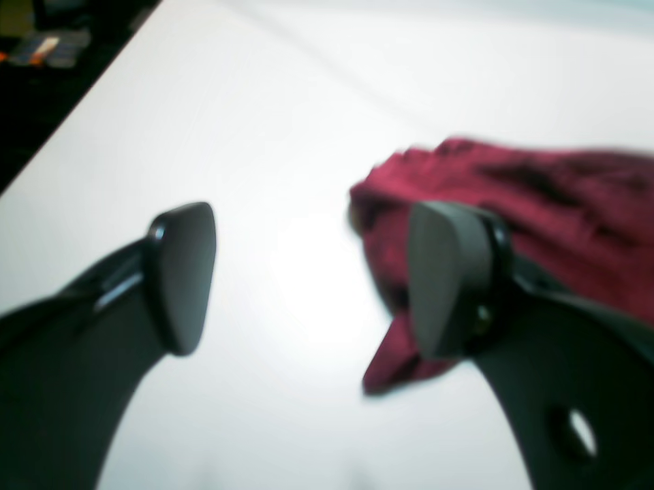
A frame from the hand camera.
Query: Estimate how far from the lens the point at (204, 437) is. (in centimeters) Number only.
Result: 20.4
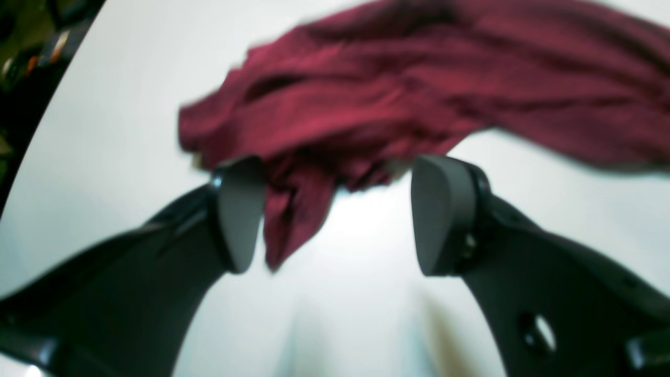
Query: Estimate how far from the lens the point at (354, 164) is. (in centimeters) Number only.
Result: 19.2
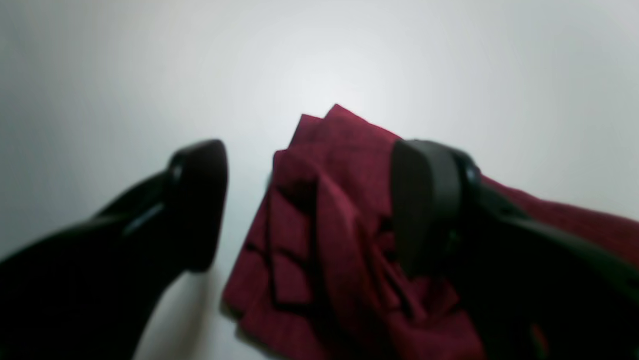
Query: Estimate how far from the lens the point at (237, 112) is. (in centimeters) Number only.
Result: 19.2
